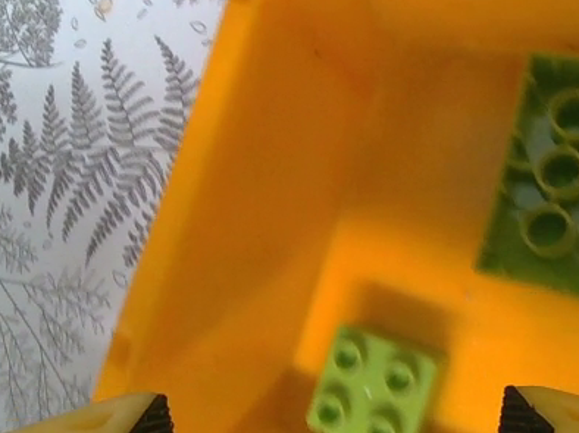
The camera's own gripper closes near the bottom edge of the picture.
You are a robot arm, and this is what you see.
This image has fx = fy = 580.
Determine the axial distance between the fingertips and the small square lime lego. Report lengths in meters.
0.053
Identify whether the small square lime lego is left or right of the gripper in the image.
right
